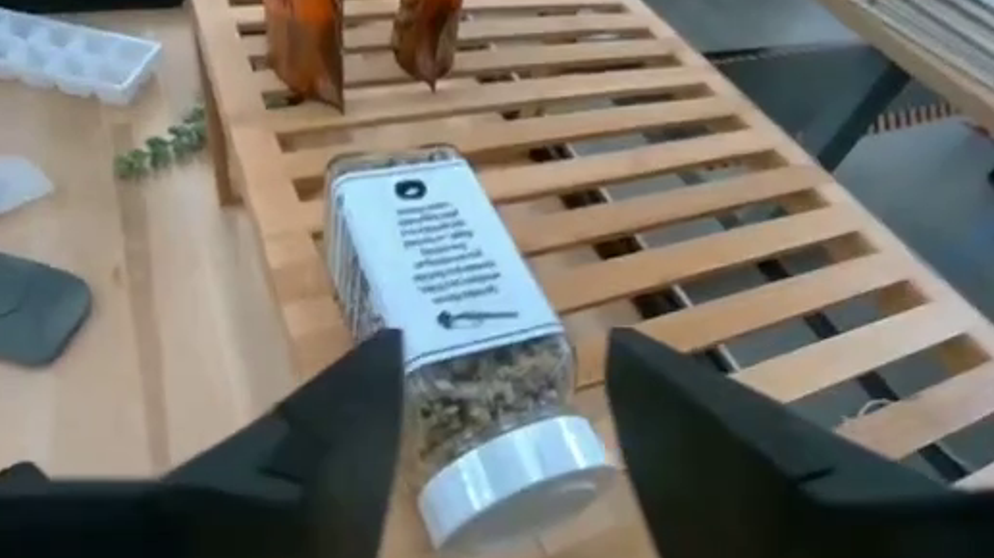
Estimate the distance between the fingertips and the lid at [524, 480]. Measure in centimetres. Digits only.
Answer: 1.9
